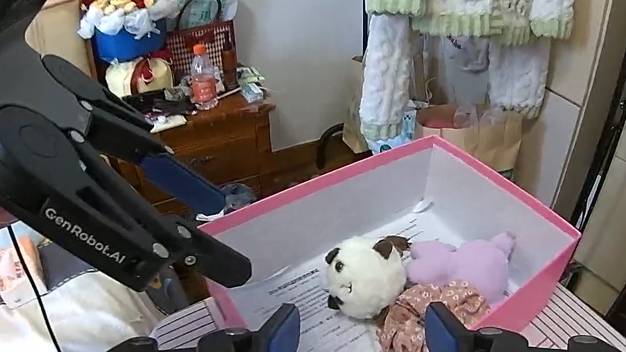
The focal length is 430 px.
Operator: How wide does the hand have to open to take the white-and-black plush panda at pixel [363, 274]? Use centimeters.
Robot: 7.5 centimeters
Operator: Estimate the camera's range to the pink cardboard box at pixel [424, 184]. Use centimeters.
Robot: 52.1 centimeters
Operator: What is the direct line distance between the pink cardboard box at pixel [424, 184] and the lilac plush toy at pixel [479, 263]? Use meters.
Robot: 0.147 meters
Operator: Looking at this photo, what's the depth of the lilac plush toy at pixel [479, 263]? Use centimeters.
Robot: 40.7 centimeters
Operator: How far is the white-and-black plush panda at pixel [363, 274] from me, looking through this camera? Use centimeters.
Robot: 37.4 centimeters
